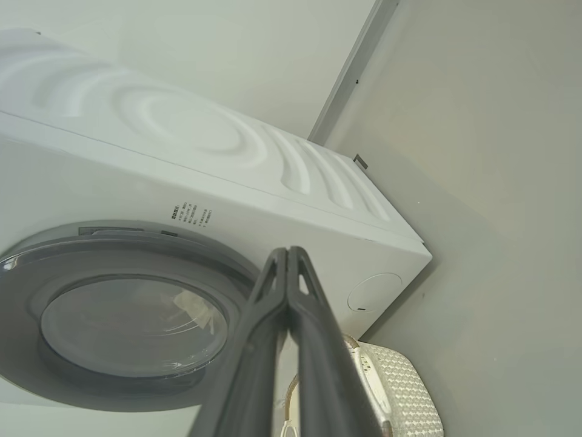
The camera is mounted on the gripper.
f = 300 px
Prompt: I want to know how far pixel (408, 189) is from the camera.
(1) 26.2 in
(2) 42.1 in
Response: (1)

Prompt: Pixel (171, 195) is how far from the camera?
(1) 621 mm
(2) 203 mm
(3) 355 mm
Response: (3)

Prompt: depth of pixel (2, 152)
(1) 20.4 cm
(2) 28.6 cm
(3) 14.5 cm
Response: (2)

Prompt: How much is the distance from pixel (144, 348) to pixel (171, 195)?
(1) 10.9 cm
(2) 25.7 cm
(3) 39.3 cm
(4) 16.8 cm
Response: (3)

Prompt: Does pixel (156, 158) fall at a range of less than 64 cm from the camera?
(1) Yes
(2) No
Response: (1)

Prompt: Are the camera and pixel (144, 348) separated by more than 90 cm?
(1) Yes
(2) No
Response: (2)

